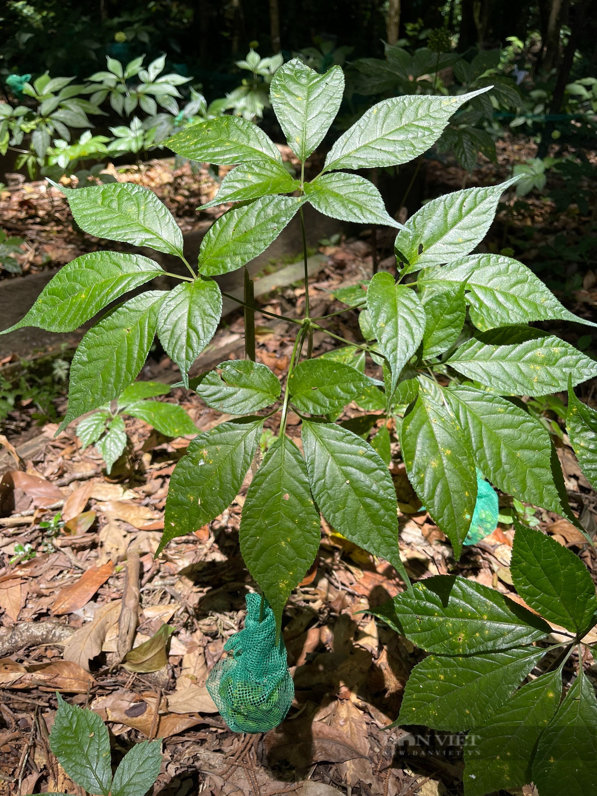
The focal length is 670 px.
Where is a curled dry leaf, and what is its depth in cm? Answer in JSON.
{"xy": [91, 635], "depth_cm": 58.0}
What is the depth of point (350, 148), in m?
0.41
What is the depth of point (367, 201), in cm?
38.2
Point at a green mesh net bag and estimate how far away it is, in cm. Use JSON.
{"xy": [253, 675], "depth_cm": 48.8}
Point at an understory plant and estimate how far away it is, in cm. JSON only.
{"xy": [134, 407], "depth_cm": 68.9}
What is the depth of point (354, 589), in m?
0.64
